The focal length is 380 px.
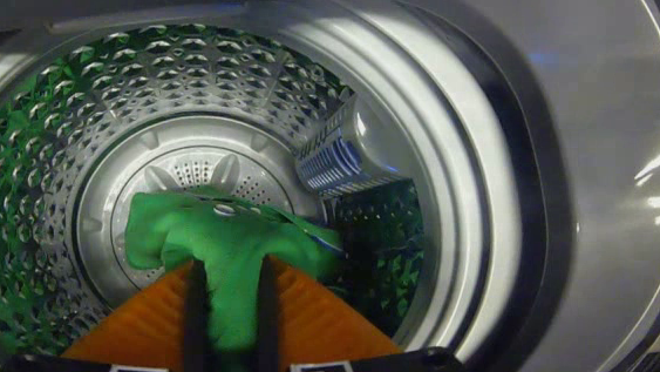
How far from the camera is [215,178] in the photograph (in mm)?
229

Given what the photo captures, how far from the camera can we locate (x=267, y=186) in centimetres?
23.8

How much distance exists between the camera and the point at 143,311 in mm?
103

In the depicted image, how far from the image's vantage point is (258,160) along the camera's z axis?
23.5 centimetres

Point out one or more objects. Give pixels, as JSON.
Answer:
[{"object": "green garment", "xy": [222, 248]}]

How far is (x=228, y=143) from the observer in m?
0.228
